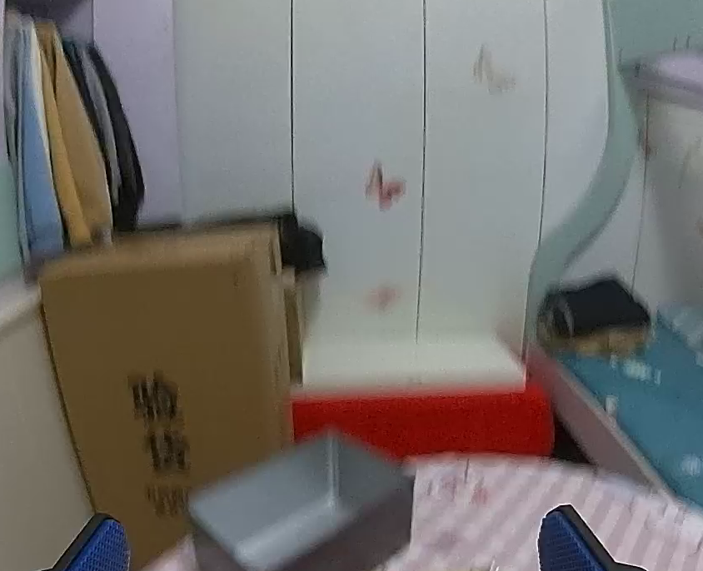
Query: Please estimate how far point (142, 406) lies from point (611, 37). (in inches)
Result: Approx. 69.0 inches.
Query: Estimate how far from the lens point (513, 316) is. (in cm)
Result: Approx. 168.9 centimeters.
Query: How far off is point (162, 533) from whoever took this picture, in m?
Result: Approx. 1.008 meters.
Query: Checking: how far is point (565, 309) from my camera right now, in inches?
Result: Approx. 56.2 inches.
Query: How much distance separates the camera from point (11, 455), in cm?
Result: Approx. 73.1 centimeters.
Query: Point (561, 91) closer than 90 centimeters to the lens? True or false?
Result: False.
